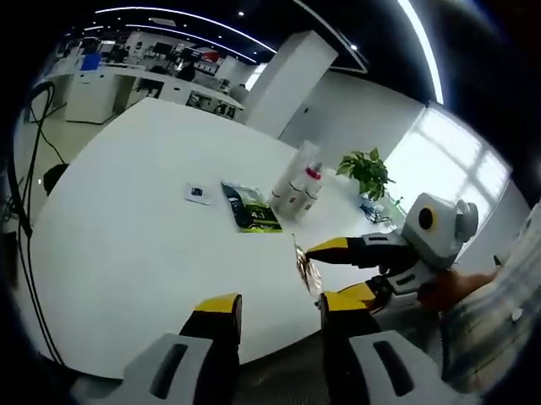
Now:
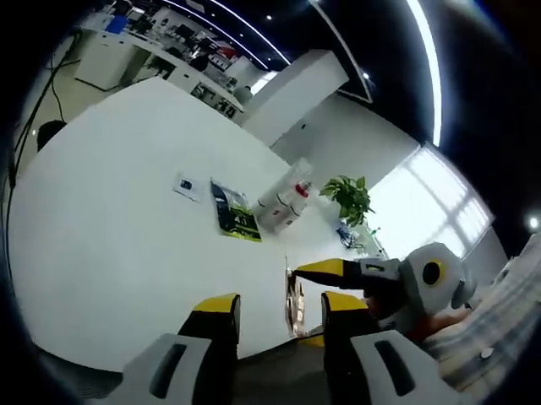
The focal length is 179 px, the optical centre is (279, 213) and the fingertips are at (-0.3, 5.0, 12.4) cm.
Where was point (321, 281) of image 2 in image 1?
[332, 260]
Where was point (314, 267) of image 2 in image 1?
[321, 247]
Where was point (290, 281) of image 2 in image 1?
[305, 265]
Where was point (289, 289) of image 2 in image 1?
[306, 273]
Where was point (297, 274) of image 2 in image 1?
[309, 257]
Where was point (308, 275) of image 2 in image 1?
[319, 256]
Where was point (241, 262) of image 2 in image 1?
[263, 256]
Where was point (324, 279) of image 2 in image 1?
[335, 257]
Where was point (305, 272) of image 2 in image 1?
[316, 252]
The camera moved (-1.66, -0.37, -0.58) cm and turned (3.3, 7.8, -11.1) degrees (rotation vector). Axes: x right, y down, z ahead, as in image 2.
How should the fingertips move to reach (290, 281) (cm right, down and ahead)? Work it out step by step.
Same point in image 1: (305, 265)
Lens distortion: small
With the camera's turn undone = (305, 265) rotated by (-3.3, -7.8, 11.1) degrees = (269, 278)
Disparity in x = 269 - 290 = -21 px
Pixels from centre = 269 - 279 = -10 px
Depth = (focal length * move right - pixels from centre * move ahead) / disparity = (179 * (-1.66) - (-10) * (-0.58)) / (-21) = (-297.14 - 5.8) / (-21) = -302.94 / (-21) = 14.4 cm
Right of the camera ~ 1.0 cm
Down from the camera ~ 5.8 cm
Offset = (right, down, depth) - fingertips = (1.0, 5.8, 14.4) - (-0.3, 5.0, 12.4) = (1.3, 0.8, 2.0) cm
Is that point where the fingertips would close? no
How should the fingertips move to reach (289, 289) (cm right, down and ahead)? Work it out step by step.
Same point in image 1: (306, 273)
Lens distortion: small
With the camera's turn undone = (306, 273) rotated by (-3.3, -7.8, 11.1) degrees = (269, 286)
Disparity in x = 269 - 289 = -20 px
Pixels from centre = 269 - 279 = -10 px
Depth = (focal length * move right - pixels from centre * move ahead) / disparity = (179 * (-1.66) - (-10) * (-0.58)) / (-20) = (-297.14 - 5.8) / (-20) = -302.94 / (-20) = 15.1 cm
Right of the camera ~ 1.0 cm
Down from the camera ~ 6.9 cm
Offset = (right, down, depth) - fingertips = (1.0, 6.9, 15.1) - (-0.3, 5.0, 12.4) = (1.3, 1.9, 2.7) cm
Is that point where the fingertips would close? no
